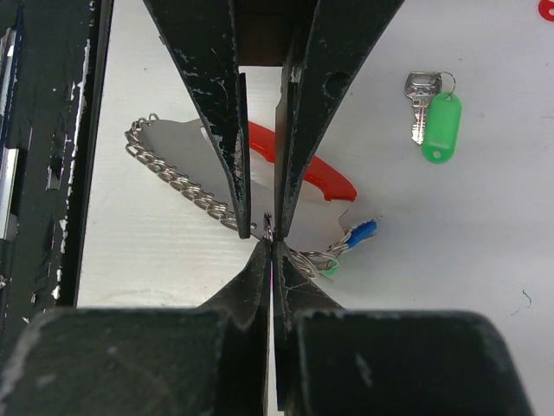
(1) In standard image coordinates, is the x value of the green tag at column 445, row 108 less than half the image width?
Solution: no
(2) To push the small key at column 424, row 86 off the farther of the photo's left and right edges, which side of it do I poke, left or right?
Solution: right
